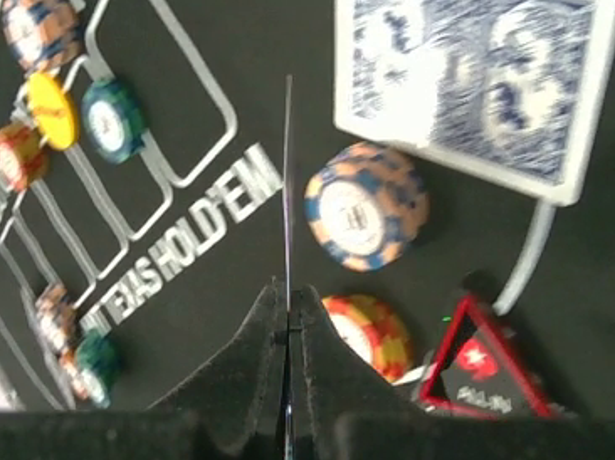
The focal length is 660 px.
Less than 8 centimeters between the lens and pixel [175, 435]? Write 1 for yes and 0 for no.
1
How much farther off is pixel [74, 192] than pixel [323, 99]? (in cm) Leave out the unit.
18.6
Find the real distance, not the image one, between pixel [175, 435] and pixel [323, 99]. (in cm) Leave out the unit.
21.3
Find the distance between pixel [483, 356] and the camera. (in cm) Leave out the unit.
22.7
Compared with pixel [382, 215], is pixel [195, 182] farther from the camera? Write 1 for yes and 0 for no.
1
